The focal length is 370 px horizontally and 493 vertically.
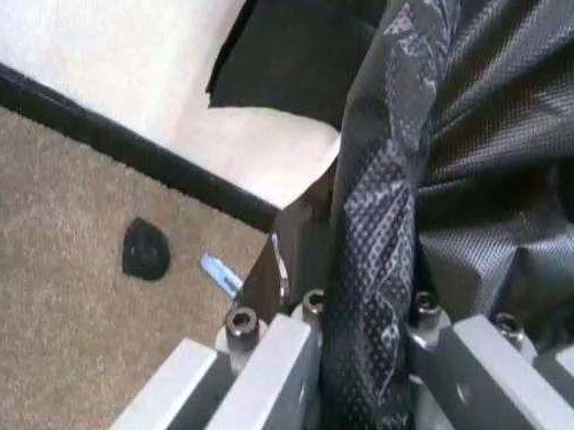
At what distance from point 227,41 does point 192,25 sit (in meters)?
0.081

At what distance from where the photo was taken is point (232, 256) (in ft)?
1.872

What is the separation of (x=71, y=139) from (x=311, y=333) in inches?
19.31

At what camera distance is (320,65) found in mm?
361

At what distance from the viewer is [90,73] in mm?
417

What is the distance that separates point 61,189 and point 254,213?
0.253 meters

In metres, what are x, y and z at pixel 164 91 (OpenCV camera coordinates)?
(-0.138, -0.106, 0.433)

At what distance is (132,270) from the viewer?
47.7 cm

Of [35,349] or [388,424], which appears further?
[35,349]

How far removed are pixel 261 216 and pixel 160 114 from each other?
0.199 meters

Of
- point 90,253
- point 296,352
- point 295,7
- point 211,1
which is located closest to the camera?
point 296,352

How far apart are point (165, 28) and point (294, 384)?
36.4cm

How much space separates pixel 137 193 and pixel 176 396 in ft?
1.563

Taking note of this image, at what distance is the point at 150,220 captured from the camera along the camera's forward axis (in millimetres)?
512

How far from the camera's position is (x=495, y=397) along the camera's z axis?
66 mm

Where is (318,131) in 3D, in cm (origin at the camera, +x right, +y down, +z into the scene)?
(4.1, -8.0, 47.3)

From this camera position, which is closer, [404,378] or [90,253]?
[404,378]

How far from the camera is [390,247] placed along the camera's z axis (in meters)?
0.087

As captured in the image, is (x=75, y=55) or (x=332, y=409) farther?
(x=75, y=55)

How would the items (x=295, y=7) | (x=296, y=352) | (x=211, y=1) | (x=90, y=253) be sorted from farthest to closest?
(x=90, y=253) → (x=211, y=1) → (x=295, y=7) → (x=296, y=352)

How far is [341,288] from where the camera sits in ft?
0.292

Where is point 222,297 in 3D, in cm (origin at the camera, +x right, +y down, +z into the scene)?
(-9.1, 8.9, 53.9)

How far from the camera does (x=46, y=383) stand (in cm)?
39.2
